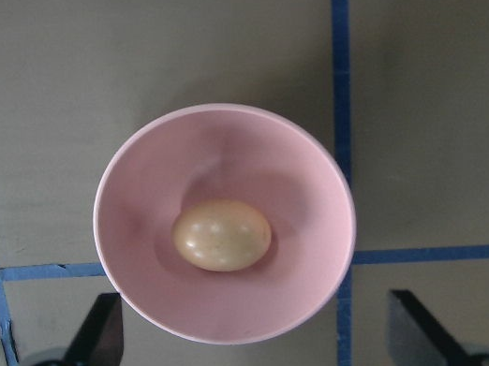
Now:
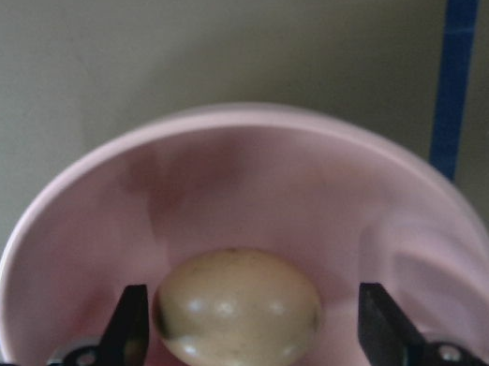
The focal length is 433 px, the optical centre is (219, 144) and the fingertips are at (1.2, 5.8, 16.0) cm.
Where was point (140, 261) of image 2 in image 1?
[164, 208]
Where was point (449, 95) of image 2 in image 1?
[341, 109]
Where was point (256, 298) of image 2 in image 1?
[232, 222]
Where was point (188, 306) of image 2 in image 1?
[192, 227]
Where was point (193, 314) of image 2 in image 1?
[195, 231]
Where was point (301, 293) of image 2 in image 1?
[259, 222]
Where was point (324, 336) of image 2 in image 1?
[278, 258]
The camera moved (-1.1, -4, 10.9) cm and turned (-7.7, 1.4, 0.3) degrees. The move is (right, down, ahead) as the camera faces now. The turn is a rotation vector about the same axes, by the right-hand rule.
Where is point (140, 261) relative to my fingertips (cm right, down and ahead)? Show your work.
In image 1: (164, 208)
Lens distortion: small
With the camera's turn undone = (164, 208) rotated by (7.7, -1.4, -0.3) degrees = (154, 150)
Shift in y = 150 - 261 = -111 px
Pixels from centre = 150 - 144 = 6 px
Depth = (focal length · move down - pixels from centre · move ahead) / shift = (433 · (-4) - 6 · 10.9) / (-111) = (-1732 - 65.4) / (-111) = -1797.4 / (-111) = 16.2 cm
Right of the camera = (x - centre x) · depth / focal length = (140 - 219) · 16.2 / 433 = -3.0 cm
Down from the camera = (y - centre y) · depth / focal length = (261 - 144) · 16.2 / 433 = 4.4 cm
Offset = (right, down, depth) - fingertips = (-3.0, 4.4, 16.2) - (1.2, 5.8, 16.0) = (-4.2, -1.4, 0.2) cm
Between the fingers? maybe
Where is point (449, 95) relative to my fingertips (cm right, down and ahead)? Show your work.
In image 1: (341, 109)
Lens distortion: small
With the camera's turn undone = (341, 109) rotated by (7.7, -1.4, -0.3) degrees = (332, 49)
Shift in x = 332 - 449 = -117 px
Pixels from centre = 332 - 219 = 113 px
Depth = (focal length · move right - pixels from centre · move ahead) / shift = (433 · (-1.1) - 113 · 10.9) / (-117) = (-476.3 - 1231.7) / (-117) = -1708 / (-117) = 14.6 cm
Right of the camera = (x - centre x) · depth / focal length = (449 - 219) · 14.6 / 433 = 7.8 cm
Down from the camera = (y - centre y) · depth / focal length = (95 - 144) · 14.6 / 433 = -1.7 cm
Offset = (right, down, depth) - fingertips = (7.8, -1.7, 14.6) - (1.2, 5.8, 16.0) = (6.6, -7.5, -1.4) cm
Between the fingers? no
